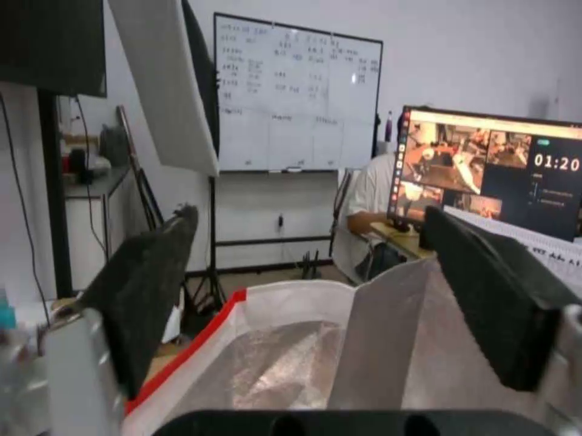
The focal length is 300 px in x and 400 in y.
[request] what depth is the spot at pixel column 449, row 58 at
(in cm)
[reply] 329.8cm.
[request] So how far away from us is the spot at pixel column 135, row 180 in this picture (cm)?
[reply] 257.0cm.
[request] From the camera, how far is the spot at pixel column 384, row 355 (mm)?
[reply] 294mm.
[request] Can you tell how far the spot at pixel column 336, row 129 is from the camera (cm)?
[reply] 303.0cm.
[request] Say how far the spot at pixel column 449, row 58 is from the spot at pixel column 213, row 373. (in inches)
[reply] 151.1in.
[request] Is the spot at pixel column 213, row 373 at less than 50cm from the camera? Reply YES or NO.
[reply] YES.
